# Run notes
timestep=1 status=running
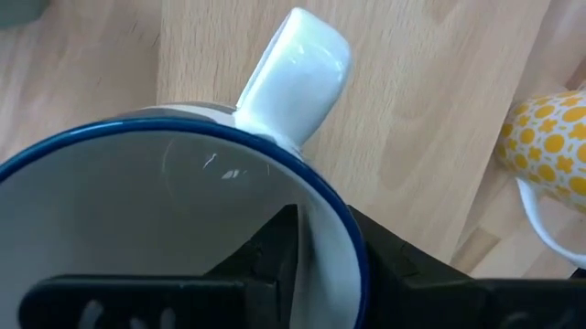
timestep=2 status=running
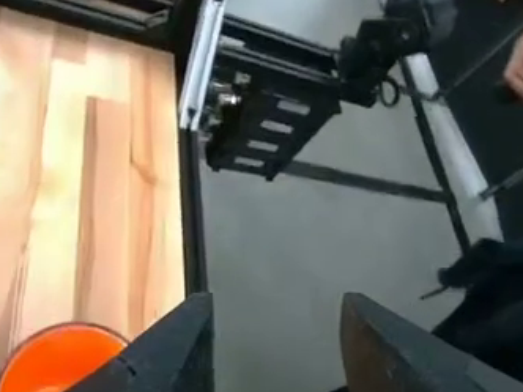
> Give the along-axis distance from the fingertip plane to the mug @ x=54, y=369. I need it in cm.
15cm from the fingertips.
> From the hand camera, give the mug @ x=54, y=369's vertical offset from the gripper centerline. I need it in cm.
12cm down relative to the gripper axis.
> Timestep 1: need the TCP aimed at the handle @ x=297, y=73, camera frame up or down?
Camera frame says up.
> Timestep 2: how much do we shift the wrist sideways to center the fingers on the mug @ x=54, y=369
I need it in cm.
For the mug @ x=54, y=369: 12cm left.
